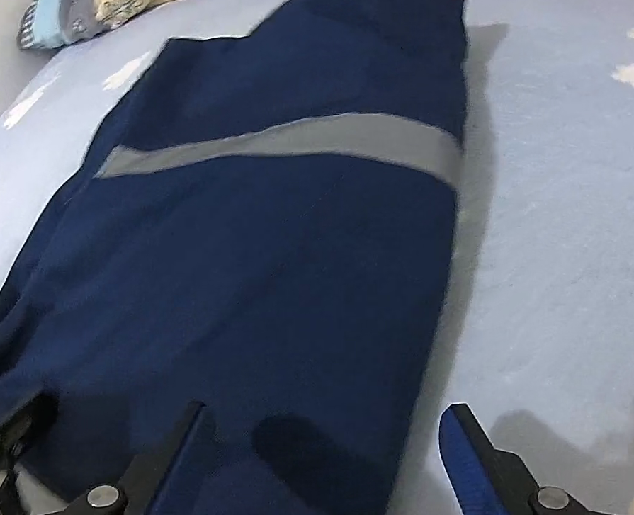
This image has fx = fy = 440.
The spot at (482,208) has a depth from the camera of 8 inches.
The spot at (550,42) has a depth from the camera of 10 inches.
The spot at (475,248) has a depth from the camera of 7 inches.
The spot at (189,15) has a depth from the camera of 23 inches.
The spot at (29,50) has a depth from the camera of 34 inches.
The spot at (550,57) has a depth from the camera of 10 inches.
